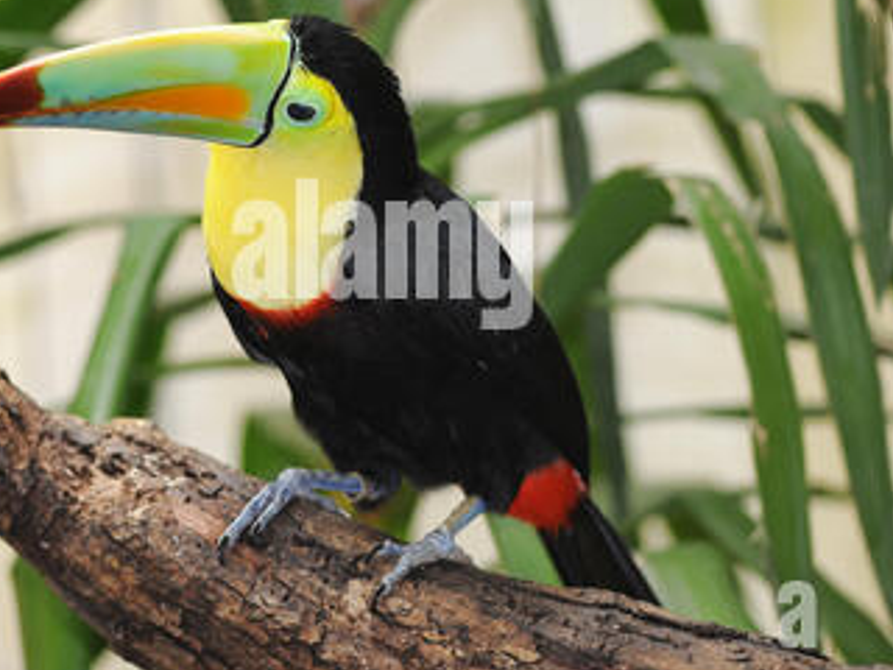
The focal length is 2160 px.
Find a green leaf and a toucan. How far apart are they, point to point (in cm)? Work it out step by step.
Green leaf: pixel (821, 294), depth ≈ 96.6 cm
Toucan: pixel (347, 277), depth ≈ 82.1 cm
Offset in the image plane ≈ 21.0 cm
Depth offset = 96.6 - 82.1 = 14.5 cm
Total distance = √(offset in the image plane² + depth offset²) = √(21.0² + 14.5²) = 25.5 cm
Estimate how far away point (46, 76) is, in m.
0.764
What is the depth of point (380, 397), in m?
0.850
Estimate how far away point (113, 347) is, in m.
0.947
